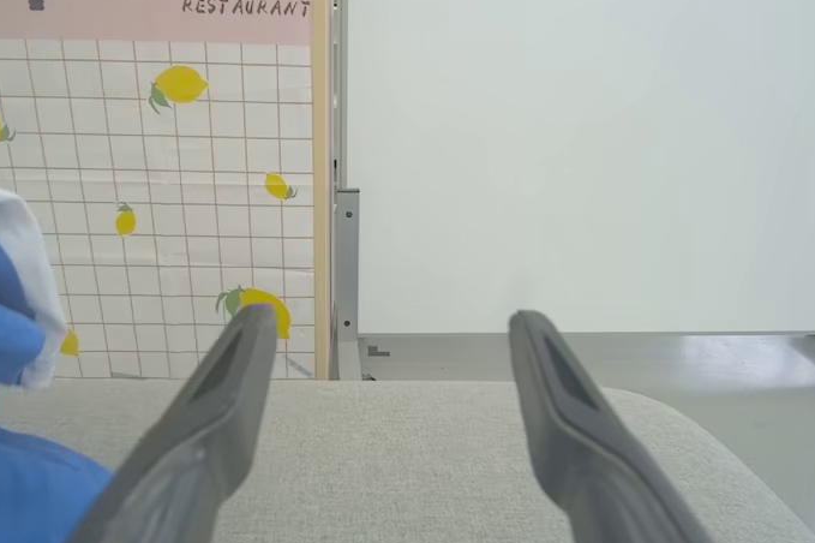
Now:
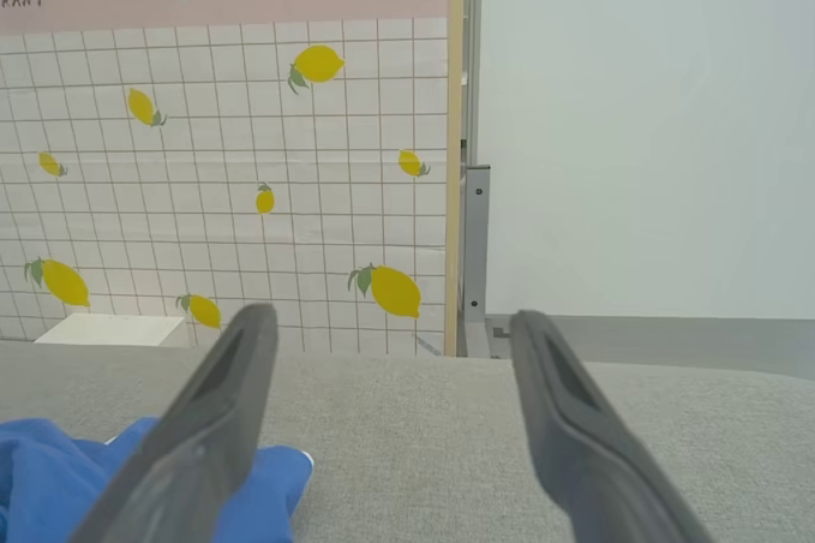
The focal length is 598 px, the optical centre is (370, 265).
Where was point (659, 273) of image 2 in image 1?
[516, 292]
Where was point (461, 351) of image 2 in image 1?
[333, 371]
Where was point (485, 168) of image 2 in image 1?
[354, 192]
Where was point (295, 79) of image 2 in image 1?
[157, 99]
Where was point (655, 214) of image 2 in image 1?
[511, 237]
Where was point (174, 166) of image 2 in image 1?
[25, 184]
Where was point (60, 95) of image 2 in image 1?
out of view
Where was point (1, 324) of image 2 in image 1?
out of view
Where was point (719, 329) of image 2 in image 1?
[570, 343]
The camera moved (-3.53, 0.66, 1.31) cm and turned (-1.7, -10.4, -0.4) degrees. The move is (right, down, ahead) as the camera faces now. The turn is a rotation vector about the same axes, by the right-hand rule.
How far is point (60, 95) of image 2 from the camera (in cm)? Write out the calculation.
Same point in image 1: out of view, so can't triangulate
Depth by eye ≈ 92.1 cm
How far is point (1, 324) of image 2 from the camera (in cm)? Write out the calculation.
Same point in image 1: out of view, so can't triangulate
Depth by eye ≈ 110.0 cm
